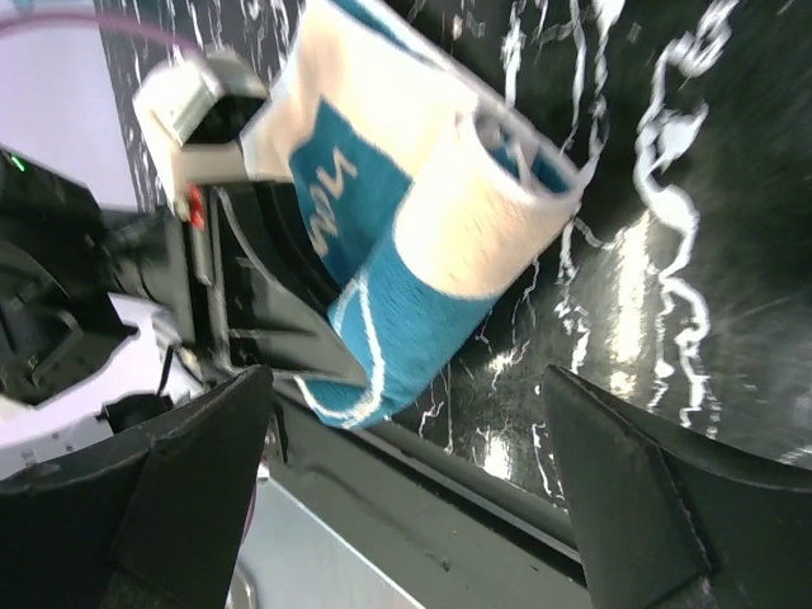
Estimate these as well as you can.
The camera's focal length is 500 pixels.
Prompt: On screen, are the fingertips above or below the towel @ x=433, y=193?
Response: below

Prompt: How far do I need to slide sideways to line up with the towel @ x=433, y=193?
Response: right by 11 mm

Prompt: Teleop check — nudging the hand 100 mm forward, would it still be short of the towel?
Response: no

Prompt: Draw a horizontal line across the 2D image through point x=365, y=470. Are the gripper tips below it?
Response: no

